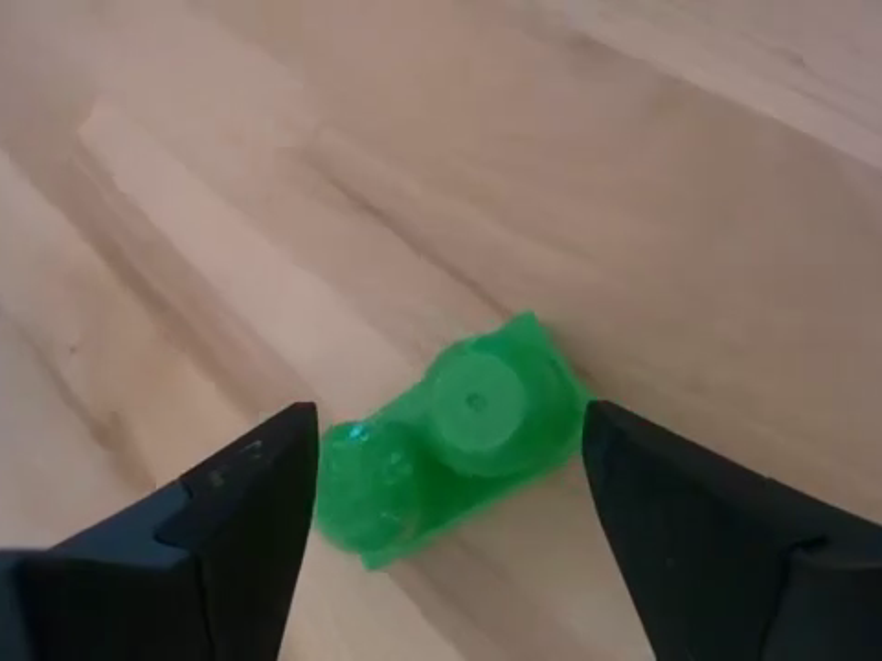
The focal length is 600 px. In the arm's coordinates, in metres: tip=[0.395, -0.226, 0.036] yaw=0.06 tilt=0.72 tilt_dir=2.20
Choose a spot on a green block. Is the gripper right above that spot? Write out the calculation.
Green block: at (478, 430)
Where the gripper would land: (457, 441)
Offset right in the image ~ 0.004 m
Offset up in the image ~ 0.003 m
Image right, in the arm's axes = (cos(yaw), sin(yaw)) = (cos(0.06), sin(0.06)) = (0.998, 0.060)
Image up, in the arm's axes = (-sin(yaw), cos(yaw)) = (-0.060, 0.998)
Move = offset right * image right + offset up * image up = 0.004 * (0.998, 0.060) + 0.003 * (-0.060, 0.998) = (0.004, 0.003) m
Goal = tip + move = (0.395, -0.226) + (0.004, 0.003) = (0.399, -0.223) m
Distance to move = sqrt(0.004**2 + 0.003**2) = 0.005 m
Lined up (within 0.02 m)? 0.005 < 0.02, so yes
